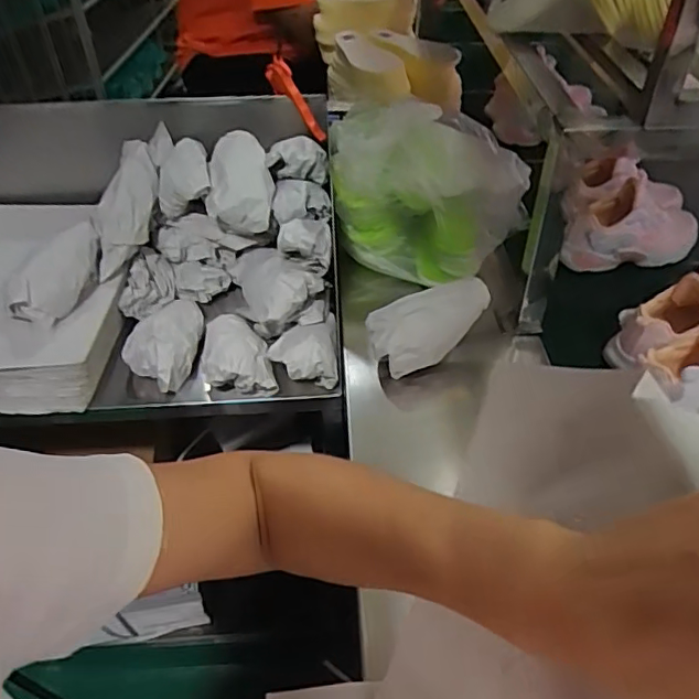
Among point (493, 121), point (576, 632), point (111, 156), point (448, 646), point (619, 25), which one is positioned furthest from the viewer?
point (493, 121)

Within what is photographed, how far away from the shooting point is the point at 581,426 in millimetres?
369

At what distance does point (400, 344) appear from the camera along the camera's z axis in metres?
0.66

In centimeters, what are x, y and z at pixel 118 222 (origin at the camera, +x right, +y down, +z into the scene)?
(-31.7, -17.5, 85.1)

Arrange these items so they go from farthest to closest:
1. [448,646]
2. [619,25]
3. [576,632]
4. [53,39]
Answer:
[53,39]
[619,25]
[448,646]
[576,632]

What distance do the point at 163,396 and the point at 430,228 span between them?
1.290 ft

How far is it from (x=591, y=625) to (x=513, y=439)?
7.65 inches

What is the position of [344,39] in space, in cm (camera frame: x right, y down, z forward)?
(-0.9, -57.5, 114.8)

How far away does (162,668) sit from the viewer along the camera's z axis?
47.99 inches

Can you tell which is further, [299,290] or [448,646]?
[299,290]

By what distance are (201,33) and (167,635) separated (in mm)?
1401

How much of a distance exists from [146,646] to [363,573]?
3.477ft

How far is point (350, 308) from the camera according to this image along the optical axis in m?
0.90

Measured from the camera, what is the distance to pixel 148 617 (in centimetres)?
112.6

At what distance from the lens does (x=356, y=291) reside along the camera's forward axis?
87.0 centimetres

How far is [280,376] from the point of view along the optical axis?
2.460ft

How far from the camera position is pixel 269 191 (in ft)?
2.68

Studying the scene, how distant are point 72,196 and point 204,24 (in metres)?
0.84

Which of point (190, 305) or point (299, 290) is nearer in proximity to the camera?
point (299, 290)

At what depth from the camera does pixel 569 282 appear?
89.3 centimetres

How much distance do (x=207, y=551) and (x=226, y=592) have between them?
909mm

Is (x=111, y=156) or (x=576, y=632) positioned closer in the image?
(x=576, y=632)

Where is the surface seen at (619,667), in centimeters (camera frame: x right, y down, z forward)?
(9.2, 10.8, 21.0)
